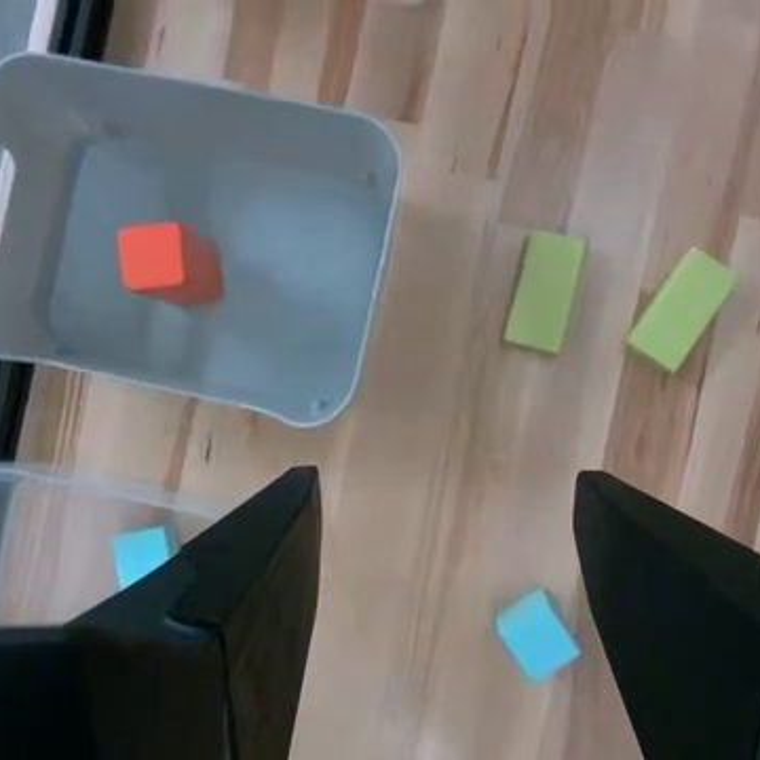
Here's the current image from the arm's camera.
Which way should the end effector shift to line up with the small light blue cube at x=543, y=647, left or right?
Should be right.
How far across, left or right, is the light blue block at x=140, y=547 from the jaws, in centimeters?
Probably 14.8 centimeters left.
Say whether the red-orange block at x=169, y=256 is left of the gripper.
yes
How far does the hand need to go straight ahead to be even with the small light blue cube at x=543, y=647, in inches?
I'd say 6.9 inches.
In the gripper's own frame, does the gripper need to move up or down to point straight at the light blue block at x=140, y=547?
The gripper should go down.
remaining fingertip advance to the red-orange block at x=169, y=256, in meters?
Around 0.216 meters forward.
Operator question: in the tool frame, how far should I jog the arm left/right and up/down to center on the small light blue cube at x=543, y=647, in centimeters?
It's 5.7 centimeters right and 17.8 centimeters down.
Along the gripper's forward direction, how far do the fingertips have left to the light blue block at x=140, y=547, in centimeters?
The light blue block at x=140, y=547: 20.7 centimeters.
